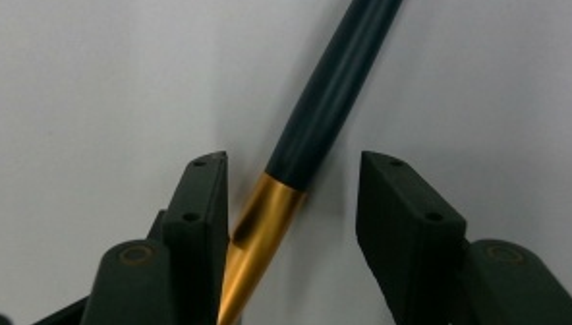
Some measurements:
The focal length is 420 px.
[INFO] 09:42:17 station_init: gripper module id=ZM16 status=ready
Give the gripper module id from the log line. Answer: ZM16
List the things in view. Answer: A paintbrush-like tool with a dark handle and a gold section, two black gripper fingers, and a plain pale surface.
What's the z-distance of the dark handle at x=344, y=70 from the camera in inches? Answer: Seen from the camera, the dark handle at x=344, y=70 lies at a depth of 3.9 in.
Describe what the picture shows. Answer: Two black gripper fingers are open on either side of a slanted, slender tool with a dark handle and a gold section, against a plain pale grey surface.
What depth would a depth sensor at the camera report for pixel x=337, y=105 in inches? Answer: From where the picture was taken, pixel x=337, y=105 is about 4.0 in away.
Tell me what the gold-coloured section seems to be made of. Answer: It seems to be made of shiny metal.
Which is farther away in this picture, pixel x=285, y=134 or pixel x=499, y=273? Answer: Of pixel x=285, y=134 and pixel x=499, y=273, the more distant from the viewpoint is pixel x=285, y=134.
